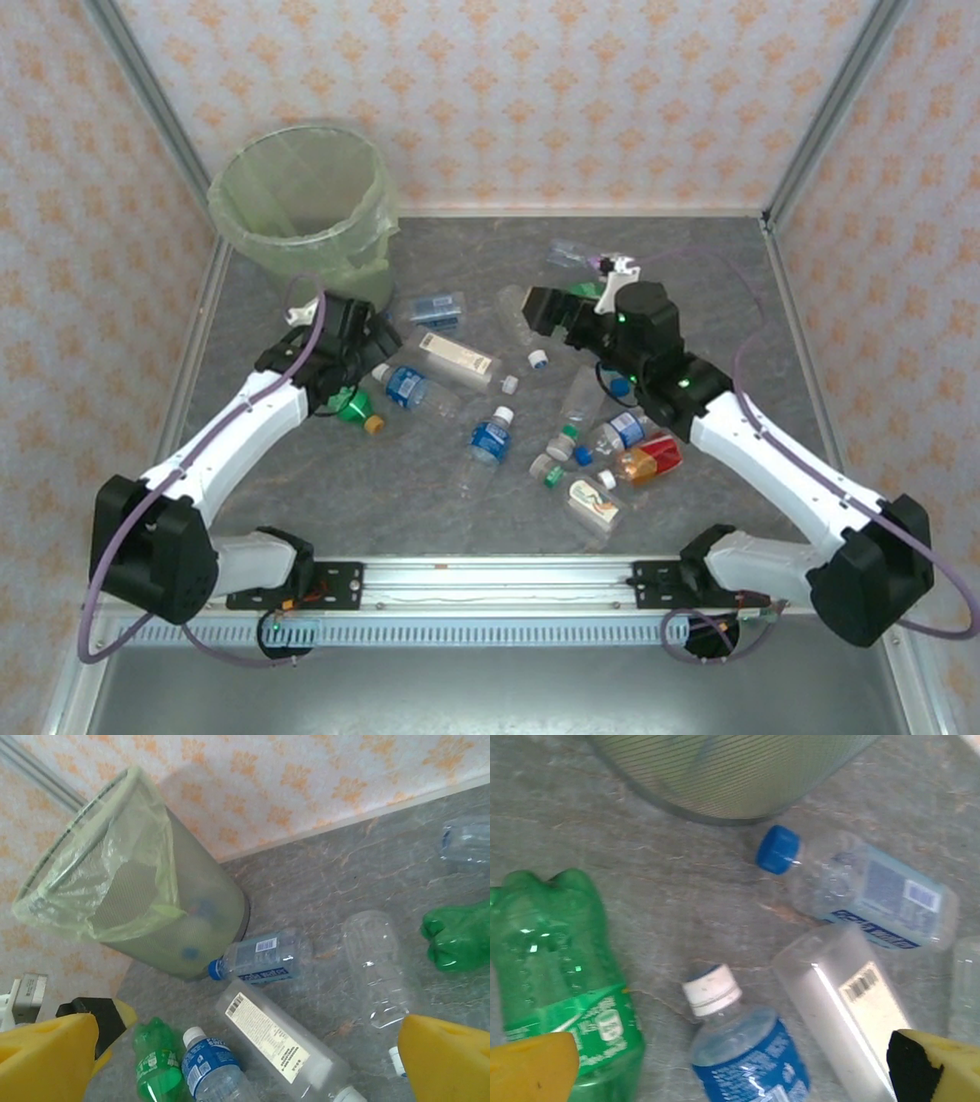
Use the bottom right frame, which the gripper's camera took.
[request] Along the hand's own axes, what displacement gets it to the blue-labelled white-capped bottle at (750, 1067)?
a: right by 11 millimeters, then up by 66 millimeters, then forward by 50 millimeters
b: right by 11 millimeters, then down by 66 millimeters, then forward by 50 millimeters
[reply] b
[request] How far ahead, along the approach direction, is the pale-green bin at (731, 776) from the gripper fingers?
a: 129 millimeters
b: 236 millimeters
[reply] a
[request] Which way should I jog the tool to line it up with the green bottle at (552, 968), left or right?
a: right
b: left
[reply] b
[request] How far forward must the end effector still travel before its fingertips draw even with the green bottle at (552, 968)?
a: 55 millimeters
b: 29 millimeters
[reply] a
